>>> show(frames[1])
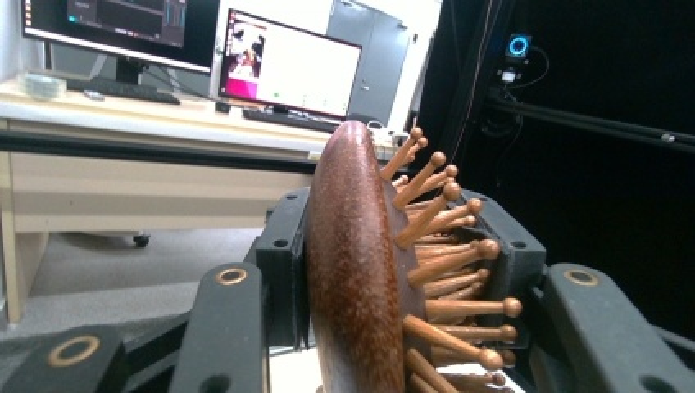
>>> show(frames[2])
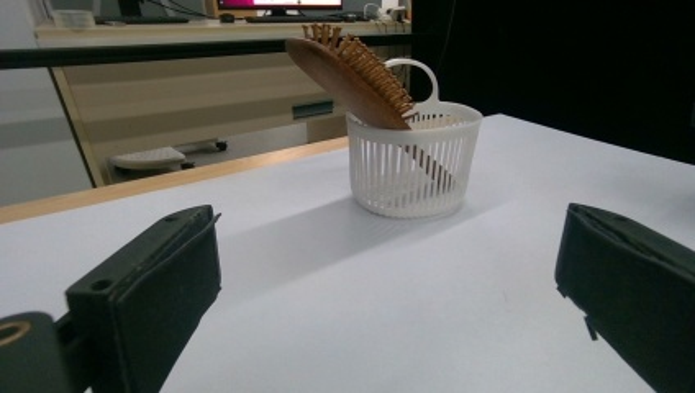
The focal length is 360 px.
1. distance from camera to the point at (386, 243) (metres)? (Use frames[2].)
Approximately 0.32 meters
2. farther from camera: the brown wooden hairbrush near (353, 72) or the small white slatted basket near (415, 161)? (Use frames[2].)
The small white slatted basket
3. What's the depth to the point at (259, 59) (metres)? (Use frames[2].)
Approximately 1.42 meters
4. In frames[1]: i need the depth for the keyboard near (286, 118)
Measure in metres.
Approximately 1.55 meters
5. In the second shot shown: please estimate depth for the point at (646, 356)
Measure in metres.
Approximately 0.07 meters
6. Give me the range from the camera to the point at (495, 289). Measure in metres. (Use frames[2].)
Approximately 0.27 meters
